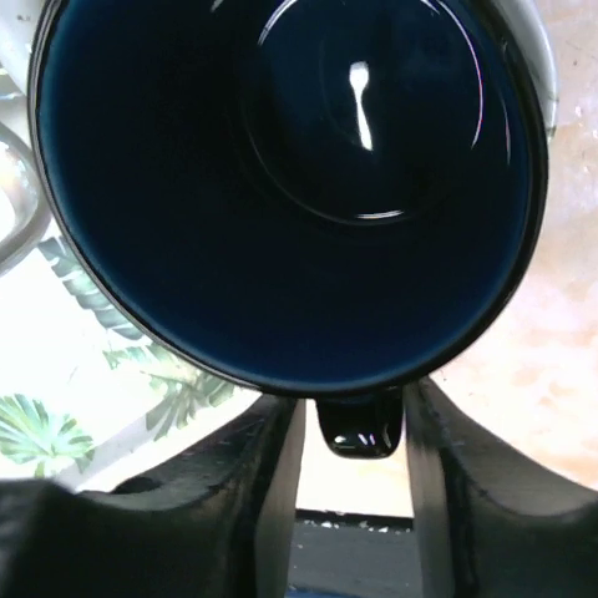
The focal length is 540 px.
Considering the mug @ 304,227 and the leaf-print tray @ 29,389, the one nearest the gripper tips turns out to be the mug.
